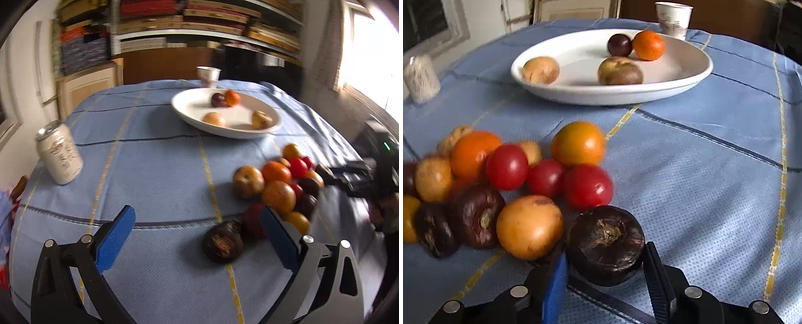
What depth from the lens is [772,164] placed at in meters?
0.17

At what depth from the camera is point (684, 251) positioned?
12.2 cm

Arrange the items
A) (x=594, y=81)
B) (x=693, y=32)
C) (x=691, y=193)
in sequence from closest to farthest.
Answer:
(x=691, y=193) < (x=594, y=81) < (x=693, y=32)

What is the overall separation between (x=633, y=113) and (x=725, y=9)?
1143 mm

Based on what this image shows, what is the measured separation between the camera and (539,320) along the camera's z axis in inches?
2.40

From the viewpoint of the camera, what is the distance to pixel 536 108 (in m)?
0.25

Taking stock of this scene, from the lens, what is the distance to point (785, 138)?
0.634ft

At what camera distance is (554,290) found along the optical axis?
8.0cm

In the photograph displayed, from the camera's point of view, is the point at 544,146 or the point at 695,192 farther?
the point at 544,146

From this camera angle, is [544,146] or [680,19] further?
[680,19]

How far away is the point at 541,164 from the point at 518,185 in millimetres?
20

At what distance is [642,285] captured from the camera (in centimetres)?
11.1

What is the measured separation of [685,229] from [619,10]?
4.423 feet

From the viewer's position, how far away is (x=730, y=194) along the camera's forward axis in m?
0.15

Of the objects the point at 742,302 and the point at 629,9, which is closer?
the point at 742,302

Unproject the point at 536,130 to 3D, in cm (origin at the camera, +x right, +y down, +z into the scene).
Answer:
(-6.4, -3.1, 21.6)

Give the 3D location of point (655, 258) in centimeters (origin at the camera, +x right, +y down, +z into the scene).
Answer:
(2.4, 4.3, 9.6)

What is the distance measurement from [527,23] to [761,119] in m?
1.71

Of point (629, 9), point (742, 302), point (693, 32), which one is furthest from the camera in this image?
point (629, 9)

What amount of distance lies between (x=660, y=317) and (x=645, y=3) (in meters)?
1.40

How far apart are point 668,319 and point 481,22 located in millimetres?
1642

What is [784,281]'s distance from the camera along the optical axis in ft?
0.31

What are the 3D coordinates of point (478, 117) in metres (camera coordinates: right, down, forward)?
(-0.150, -0.057, 0.251)
